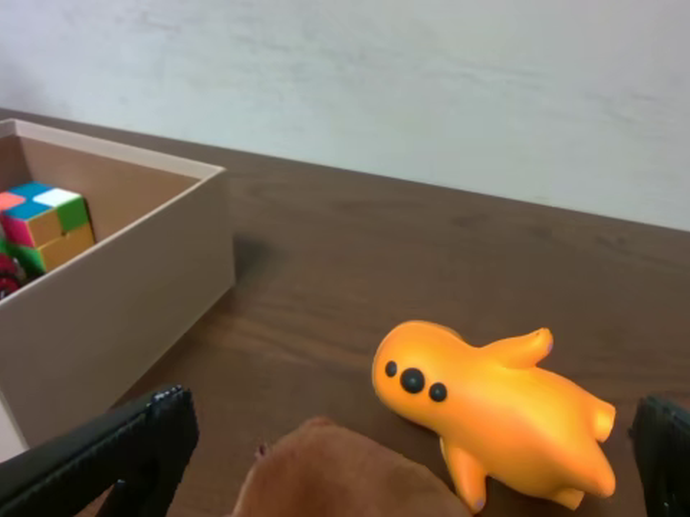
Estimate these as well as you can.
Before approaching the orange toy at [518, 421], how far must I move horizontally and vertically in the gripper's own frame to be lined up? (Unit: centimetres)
Aligning the claw with the orange toy at [518, 421] in the gripper's frame takes 5.4 centimetres right and 10.3 centimetres down.
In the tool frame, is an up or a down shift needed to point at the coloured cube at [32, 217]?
In the gripper's frame, pointing straight at the coloured cube at [32, 217] requires the gripper to move down.
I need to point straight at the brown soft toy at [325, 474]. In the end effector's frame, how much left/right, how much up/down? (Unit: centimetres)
Aligning the claw with the brown soft toy at [325, 474] in the end effector's frame takes 3.5 centimetres left and 9.1 centimetres down.
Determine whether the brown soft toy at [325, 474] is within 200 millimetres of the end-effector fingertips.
Yep.
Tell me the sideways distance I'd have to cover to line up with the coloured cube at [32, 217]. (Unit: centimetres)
I need to move sideways to line up with the coloured cube at [32, 217], and the move is 27.9 centimetres left.
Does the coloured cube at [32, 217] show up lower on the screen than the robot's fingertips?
Nope.
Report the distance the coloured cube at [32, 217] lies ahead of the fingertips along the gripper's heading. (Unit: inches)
Counting only the direction the gripper points, the coloured cube at [32, 217] is ahead of the jaw tips by 9.7 inches.
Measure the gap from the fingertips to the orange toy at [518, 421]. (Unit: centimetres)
Measured from the fingertips, the orange toy at [518, 421] is 15.9 centimetres away.
